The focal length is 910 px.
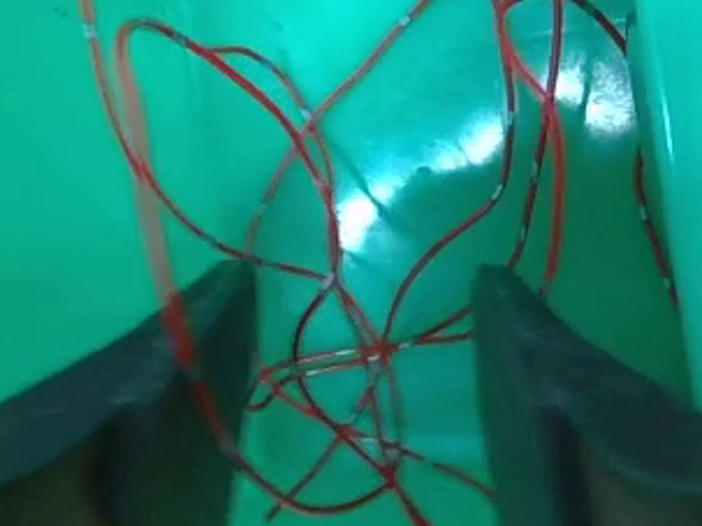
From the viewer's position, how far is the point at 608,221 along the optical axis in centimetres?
17.6

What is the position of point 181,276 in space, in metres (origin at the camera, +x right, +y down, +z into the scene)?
(-0.034, 0.003, 0.189)

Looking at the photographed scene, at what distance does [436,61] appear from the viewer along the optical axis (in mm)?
181

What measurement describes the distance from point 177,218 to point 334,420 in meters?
0.057

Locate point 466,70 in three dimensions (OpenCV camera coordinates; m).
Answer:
(0.023, -0.039, 0.179)

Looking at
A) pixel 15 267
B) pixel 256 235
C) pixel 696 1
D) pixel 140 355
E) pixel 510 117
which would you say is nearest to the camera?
pixel 696 1

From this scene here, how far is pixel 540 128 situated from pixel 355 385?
6.9 centimetres

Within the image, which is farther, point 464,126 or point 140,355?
point 464,126

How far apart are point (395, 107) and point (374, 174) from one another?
0.015 meters

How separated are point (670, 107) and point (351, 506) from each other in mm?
134

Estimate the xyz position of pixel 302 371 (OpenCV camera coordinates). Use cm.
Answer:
(-1.1, 2.4, 20.6)

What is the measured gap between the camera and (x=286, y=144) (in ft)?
0.641

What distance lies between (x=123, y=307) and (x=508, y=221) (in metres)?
0.083

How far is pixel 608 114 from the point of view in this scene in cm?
17.2

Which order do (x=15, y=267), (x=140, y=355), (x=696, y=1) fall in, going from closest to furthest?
(x=696, y=1) < (x=140, y=355) < (x=15, y=267)

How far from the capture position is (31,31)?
0.506 feet

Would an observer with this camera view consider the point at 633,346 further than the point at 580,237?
No

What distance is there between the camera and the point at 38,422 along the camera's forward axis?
0.100 m

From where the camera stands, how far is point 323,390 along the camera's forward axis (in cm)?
20.5

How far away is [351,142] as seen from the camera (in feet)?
0.626

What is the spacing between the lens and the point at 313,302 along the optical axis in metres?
0.201

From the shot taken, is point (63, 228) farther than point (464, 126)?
No

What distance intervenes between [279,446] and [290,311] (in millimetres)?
32
